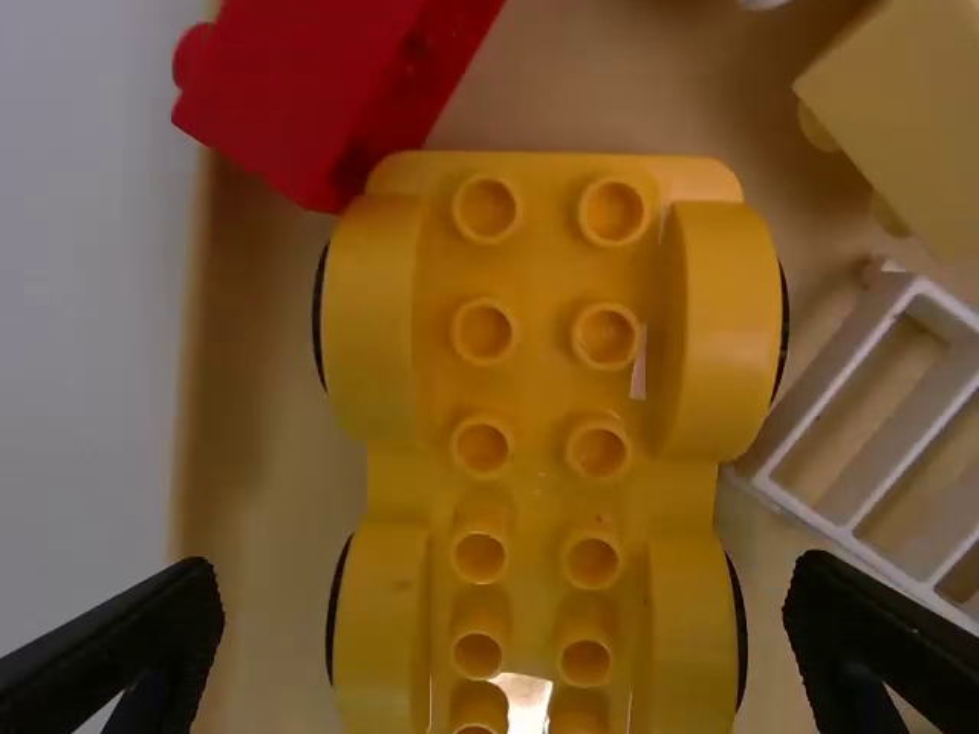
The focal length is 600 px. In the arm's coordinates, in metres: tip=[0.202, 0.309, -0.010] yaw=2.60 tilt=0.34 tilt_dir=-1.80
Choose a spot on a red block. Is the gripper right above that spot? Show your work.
Red block: at (329, 92)
Spot straight below the gripper: (505, 589)
Error right in the image ≈ -0.018 m
Error up in the image ≈ 0.071 m
Image right, in the arm's axes = (cos(yaw), sin(yaw)) = (cos(2.60), sin(2.60)) = (-0.857, 0.516)
Image up, in the arm's axes = (-sin(yaw), cos(yaw)) = (-0.516, -0.857)
Move = error right · image right + error up · image up = -0.018 · (-0.857, 0.516) + 0.071 · (-0.516, -0.857) = (-0.021, -0.070) m
New position = tip + move = (0.202, 0.309) + (-0.021, -0.070) = (0.181, 0.239) m
Distance to move = √((-0.021)² + (-0.070)²) = 0.073 m
Lined up (within 0.02 m)? 0.073 ≥ 0.02, so no
